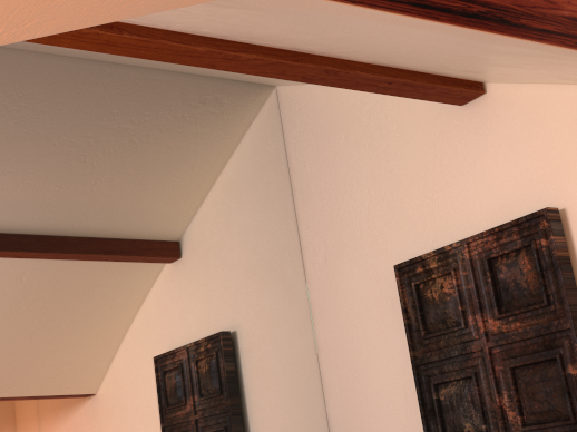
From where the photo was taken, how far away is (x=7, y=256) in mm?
3083

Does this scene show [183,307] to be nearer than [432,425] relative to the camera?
No

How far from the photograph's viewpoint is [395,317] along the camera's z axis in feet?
10.8

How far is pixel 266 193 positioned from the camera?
3.76m

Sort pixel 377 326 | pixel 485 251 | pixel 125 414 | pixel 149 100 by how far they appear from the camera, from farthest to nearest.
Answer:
pixel 149 100
pixel 377 326
pixel 125 414
pixel 485 251

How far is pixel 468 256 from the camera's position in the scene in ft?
9.70

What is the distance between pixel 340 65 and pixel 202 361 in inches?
46.5

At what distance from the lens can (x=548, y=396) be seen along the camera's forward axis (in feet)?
8.77

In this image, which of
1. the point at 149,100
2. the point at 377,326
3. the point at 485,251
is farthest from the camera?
the point at 149,100

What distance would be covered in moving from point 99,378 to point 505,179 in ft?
4.58

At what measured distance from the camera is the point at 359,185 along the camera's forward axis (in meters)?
3.51

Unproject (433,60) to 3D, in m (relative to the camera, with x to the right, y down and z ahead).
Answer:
(0.36, -0.39, 2.53)

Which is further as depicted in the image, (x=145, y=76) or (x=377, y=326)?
(x=145, y=76)

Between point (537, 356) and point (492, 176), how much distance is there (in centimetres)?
57

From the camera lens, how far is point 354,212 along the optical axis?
3.51m

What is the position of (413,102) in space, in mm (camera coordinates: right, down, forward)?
(408, -369, 3307)

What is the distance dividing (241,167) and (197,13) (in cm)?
172

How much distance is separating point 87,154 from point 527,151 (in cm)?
146

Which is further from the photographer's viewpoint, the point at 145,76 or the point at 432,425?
the point at 145,76

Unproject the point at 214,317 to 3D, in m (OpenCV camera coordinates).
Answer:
(-0.26, 0.36, 3.44)

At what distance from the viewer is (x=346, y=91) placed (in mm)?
3608

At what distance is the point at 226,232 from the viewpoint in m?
3.59

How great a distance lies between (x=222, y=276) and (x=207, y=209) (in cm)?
25
